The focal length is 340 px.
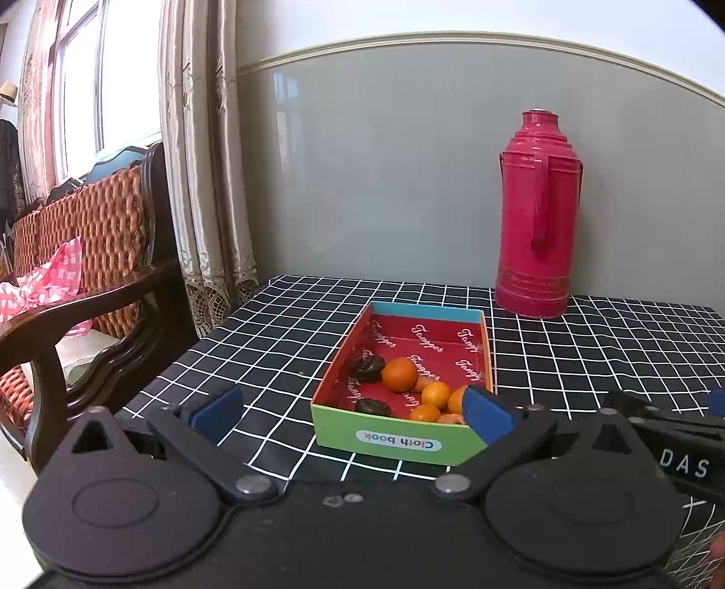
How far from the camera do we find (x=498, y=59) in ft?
1.595

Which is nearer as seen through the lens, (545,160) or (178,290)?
(545,160)

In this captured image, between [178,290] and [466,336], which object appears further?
[178,290]

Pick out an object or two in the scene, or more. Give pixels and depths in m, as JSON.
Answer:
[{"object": "wooden sofa", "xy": [91, 272], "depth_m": 0.805}, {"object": "shallow cardboard box", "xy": [386, 442], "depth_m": 0.281}, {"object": "tall red thermos", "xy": [537, 217], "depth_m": 0.440}]

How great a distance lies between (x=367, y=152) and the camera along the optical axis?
2.121ft

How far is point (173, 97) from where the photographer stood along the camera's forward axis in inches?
21.95

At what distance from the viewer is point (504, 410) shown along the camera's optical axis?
9.6 cm

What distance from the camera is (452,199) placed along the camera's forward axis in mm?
631

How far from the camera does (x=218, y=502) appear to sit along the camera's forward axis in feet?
0.170

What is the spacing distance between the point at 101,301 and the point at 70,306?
0.261 feet

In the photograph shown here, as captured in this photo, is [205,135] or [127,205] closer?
[205,135]

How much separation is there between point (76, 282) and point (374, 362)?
3.386 ft

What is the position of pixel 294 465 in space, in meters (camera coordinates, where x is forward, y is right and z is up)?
(0.291, -0.058, -0.148)

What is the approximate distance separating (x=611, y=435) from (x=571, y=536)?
48 mm

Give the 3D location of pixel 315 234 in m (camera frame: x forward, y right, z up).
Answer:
(0.754, -0.092, 0.165)

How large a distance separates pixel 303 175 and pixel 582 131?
1.984 ft

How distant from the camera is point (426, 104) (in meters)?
0.571

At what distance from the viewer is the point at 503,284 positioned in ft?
1.848
